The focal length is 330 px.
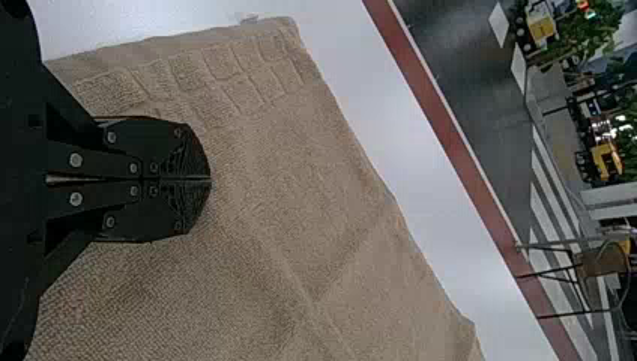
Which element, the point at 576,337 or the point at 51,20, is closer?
the point at 51,20

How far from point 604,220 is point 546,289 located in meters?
4.312

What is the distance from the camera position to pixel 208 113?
0.225m

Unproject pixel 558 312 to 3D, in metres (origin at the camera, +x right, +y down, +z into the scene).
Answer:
(2.635, 1.463, 3.541)

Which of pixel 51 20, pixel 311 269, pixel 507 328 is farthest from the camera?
pixel 507 328

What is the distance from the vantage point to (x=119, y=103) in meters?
0.187

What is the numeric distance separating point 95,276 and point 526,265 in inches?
153.84

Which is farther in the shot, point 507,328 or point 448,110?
point 448,110

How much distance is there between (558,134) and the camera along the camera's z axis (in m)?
6.734

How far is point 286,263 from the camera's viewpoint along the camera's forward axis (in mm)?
237

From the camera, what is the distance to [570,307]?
153.88 inches

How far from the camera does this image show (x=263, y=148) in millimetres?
251

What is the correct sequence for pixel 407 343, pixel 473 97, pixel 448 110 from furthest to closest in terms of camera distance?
pixel 473 97
pixel 448 110
pixel 407 343

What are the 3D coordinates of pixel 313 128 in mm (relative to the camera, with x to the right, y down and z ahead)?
(-5, -46, 296)

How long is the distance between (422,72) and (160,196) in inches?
113.93

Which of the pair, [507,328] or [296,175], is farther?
[507,328]

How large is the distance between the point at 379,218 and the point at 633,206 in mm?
7848

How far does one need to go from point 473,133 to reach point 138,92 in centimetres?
350.8

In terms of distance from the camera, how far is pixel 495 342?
0.446 metres

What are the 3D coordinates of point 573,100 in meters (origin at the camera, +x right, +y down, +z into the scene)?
(5.691, -1.769, 7.197)

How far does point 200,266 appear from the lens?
195 millimetres

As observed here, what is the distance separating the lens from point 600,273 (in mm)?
2843

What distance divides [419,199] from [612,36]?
9228 mm
